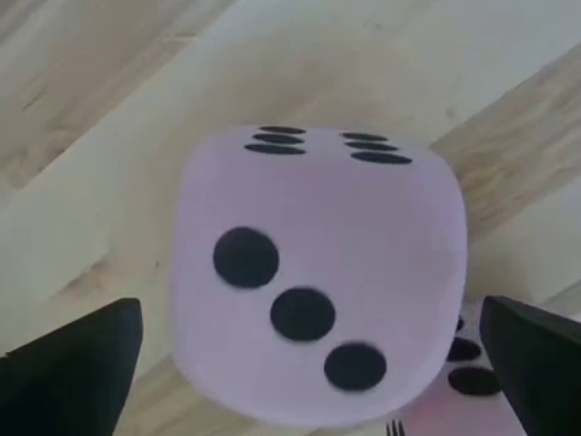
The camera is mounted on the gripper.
Measured from the camera, the surface at (546, 137) is 18.5 cm away.
From the viewpoint of this photo, the surface at (3, 210) is 19.3 cm away.
From the lens, the surface at (87, 110) is about 18.1 cm away.
The surface at (433, 93) sits 17.9 cm from the camera.
The direct distance between the surface at (328, 166) and the surface at (199, 419) works out to 17.0 cm.
In camera coordinates, the surface at (243, 20) has a depth of 17.1 cm.
